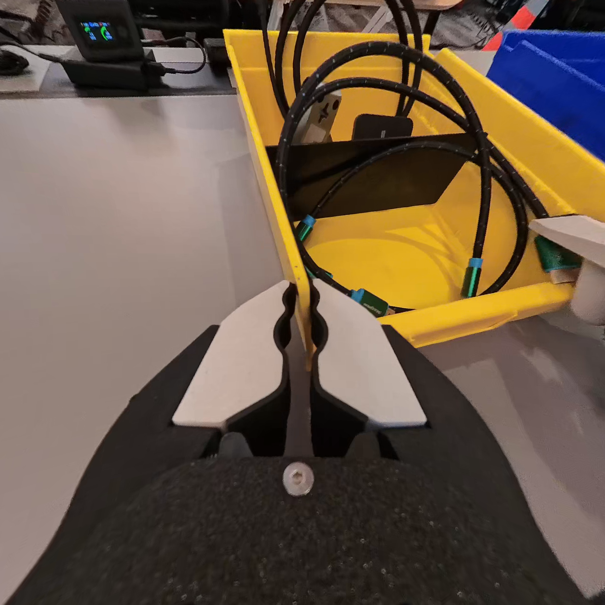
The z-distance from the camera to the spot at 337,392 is 0.070 m.
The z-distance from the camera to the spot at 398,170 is 0.228 m.
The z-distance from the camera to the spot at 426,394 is 0.069 m.
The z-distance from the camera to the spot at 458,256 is 0.250 m.
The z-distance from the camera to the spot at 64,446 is 0.151 m.
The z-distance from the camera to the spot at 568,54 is 0.335 m.
